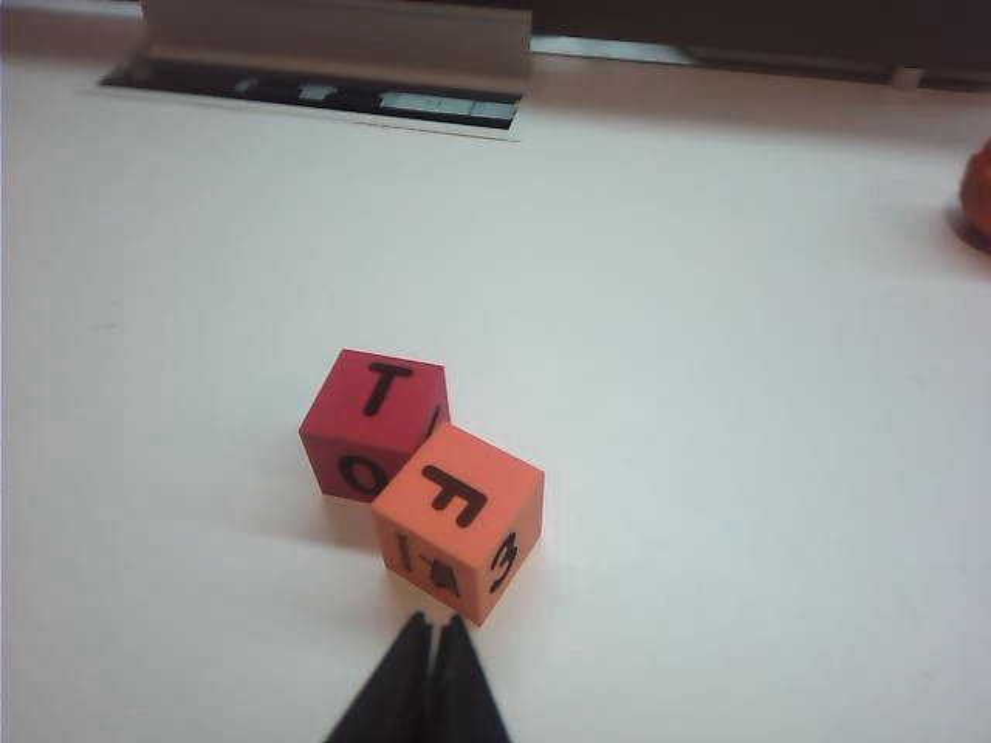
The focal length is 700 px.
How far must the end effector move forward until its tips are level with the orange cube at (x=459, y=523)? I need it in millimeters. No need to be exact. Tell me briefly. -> Around 136 mm to go.
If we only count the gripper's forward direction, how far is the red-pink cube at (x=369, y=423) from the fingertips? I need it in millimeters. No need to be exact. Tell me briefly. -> 182 mm more.
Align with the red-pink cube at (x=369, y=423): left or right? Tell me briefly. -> The answer is left.
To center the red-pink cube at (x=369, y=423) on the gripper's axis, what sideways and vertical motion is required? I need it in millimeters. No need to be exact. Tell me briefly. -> Shift 53 mm left and 96 mm down.
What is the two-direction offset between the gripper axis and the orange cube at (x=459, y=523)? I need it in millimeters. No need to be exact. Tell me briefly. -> The gripper should go 11 mm left and 110 mm down.
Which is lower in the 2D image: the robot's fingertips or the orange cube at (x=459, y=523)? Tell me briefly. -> In the 2D image, the robot's fingertips appear lower than the orange cube at (x=459, y=523).
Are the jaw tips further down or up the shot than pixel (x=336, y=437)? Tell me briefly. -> In the shot, the jaw tips appear further down.
